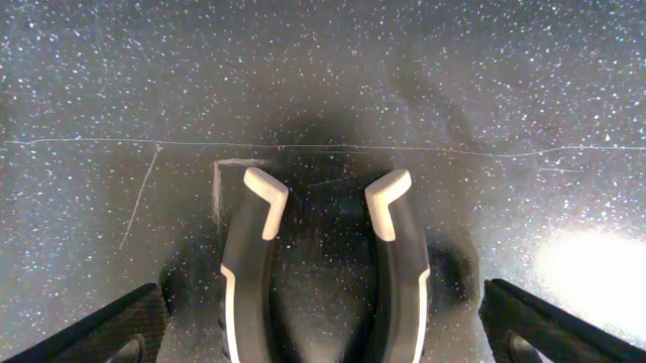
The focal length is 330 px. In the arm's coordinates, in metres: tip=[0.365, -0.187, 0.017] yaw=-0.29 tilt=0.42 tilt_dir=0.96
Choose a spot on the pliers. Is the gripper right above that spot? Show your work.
Pliers: at (396, 342)
Spot straight below the gripper: (315, 296)
Error right in the picture ≈ 0.021 m
Error up in the picture ≈ -0.006 m
Picture right, in the arm's axes = (cos(yaw), sin(yaw)) = (cos(-0.29), sin(-0.29)) = (0.958, -0.286)
Picture up, in the arm's axes = (-sin(yaw), cos(yaw)) = (0.286, 0.958)
Move = error right · picture right + error up · picture up = 0.021 · (0.958, -0.286) + (-0.006) · (0.286, 0.958) = (0.018, -0.012) m
Target = tip + move = (0.365, -0.187) + (0.018, -0.012) = (0.383, -0.199) m
Length of the move = √(0.018² + (-0.012)²) = 0.022 m
Lined up (within 0.02 m)? 0.022 ≥ 0.02, so no
